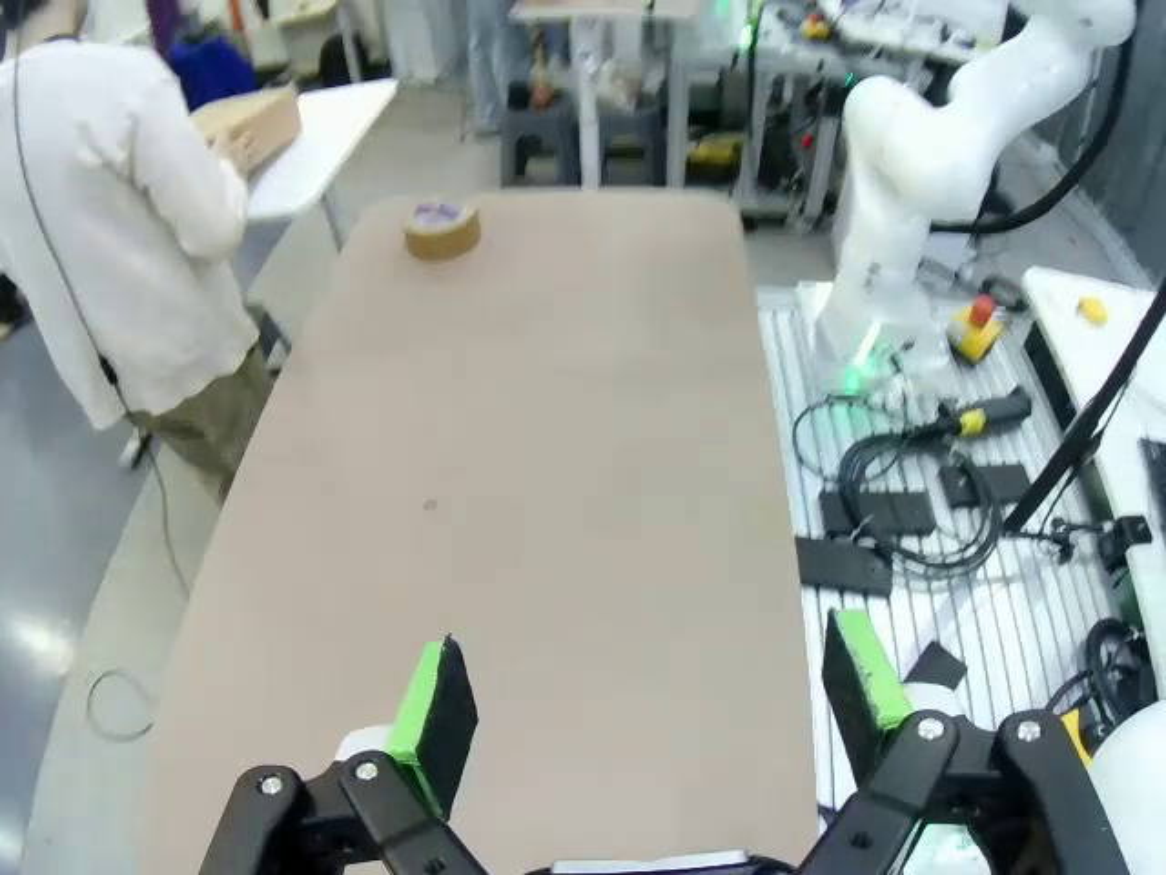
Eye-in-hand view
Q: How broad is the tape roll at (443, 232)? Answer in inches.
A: About 4.1 in, judging by the image.
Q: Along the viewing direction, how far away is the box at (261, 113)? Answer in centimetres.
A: About 108.3 cm from the camera.
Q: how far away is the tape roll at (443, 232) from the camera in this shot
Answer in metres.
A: Looks like 0.854 m.
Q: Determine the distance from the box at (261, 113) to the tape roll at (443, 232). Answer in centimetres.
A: I get 61.5 cm.
